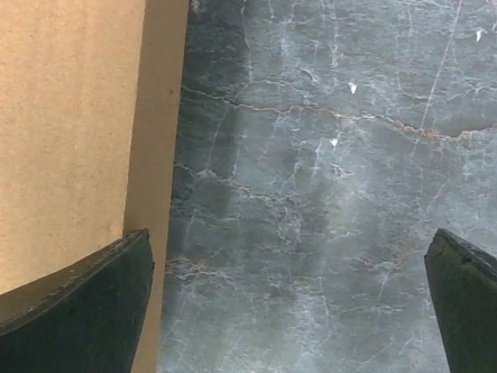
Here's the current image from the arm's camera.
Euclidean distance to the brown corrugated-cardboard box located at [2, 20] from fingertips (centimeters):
11.2
